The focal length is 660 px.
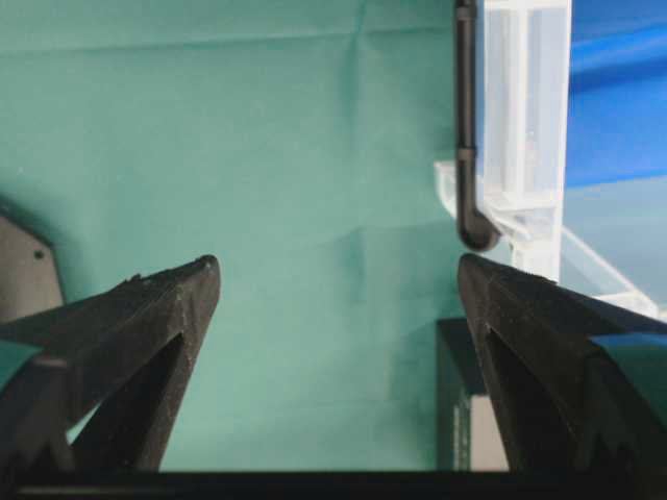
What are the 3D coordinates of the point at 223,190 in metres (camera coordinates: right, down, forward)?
(-0.059, -0.033, 0.395)

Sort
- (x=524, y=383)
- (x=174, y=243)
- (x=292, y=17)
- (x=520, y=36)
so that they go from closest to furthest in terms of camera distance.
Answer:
(x=524, y=383) → (x=520, y=36) → (x=292, y=17) → (x=174, y=243)

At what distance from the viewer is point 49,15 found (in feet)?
1.162

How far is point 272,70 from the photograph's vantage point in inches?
14.70

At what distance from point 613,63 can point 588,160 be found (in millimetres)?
58

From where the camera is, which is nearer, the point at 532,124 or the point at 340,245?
the point at 532,124

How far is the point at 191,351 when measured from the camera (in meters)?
0.148

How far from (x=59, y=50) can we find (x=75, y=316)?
29.1cm

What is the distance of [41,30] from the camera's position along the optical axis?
1.170ft

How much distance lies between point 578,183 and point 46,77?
0.318 metres

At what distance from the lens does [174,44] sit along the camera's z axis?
36.4cm

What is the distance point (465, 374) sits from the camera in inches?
15.00

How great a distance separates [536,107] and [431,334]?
0.784 ft

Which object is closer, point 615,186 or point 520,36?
point 520,36

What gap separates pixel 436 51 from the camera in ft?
1.242

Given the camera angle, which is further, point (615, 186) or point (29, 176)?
point (615, 186)

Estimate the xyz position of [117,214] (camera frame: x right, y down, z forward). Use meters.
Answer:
(-0.122, -0.018, 0.395)

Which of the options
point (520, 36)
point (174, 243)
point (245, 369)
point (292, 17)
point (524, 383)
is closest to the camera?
point (524, 383)

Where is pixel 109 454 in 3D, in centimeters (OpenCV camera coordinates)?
(-4.0, 4.0, 12.5)

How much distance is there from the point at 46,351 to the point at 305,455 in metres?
0.396

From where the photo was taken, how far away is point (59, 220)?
393mm

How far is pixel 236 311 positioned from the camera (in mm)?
425

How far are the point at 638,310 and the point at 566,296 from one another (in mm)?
160
